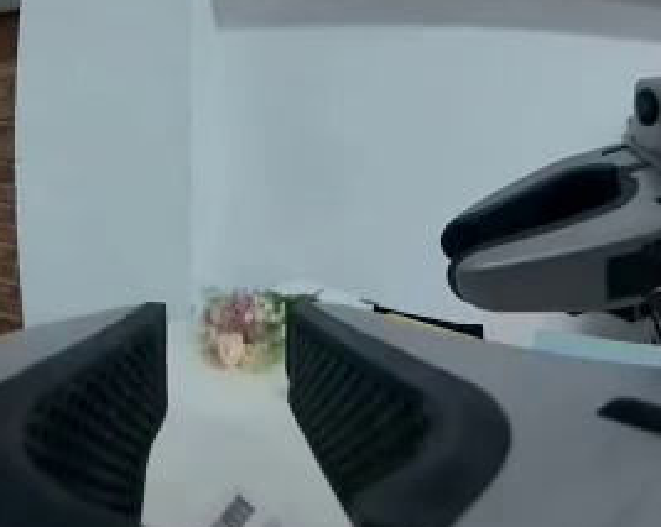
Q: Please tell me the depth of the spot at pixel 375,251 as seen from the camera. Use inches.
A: 34.9in
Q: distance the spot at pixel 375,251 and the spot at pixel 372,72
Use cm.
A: 39.9cm
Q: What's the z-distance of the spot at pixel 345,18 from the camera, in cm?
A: 70.1cm
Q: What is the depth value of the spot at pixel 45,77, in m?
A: 0.527m
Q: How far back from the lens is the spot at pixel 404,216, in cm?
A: 86.3cm
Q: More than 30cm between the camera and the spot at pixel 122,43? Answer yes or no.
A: Yes
